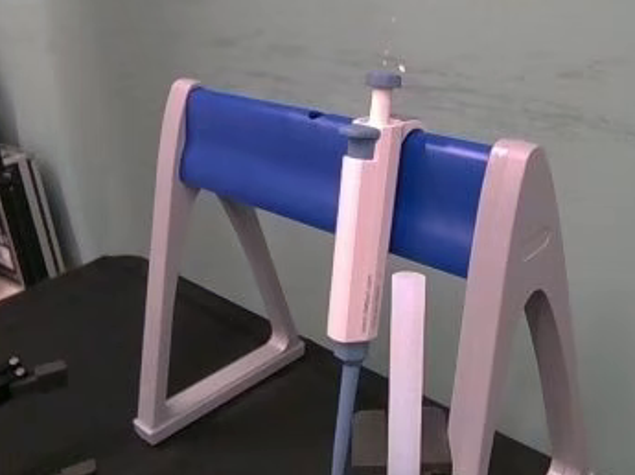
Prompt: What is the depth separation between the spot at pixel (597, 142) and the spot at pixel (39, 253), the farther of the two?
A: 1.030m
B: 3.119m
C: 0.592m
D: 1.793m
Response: A

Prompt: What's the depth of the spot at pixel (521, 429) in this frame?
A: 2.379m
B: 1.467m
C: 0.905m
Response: C

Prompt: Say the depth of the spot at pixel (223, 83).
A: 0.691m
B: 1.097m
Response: B

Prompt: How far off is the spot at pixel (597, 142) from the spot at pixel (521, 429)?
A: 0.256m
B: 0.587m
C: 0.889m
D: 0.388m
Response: D

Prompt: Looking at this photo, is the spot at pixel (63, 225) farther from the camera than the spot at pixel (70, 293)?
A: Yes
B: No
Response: A

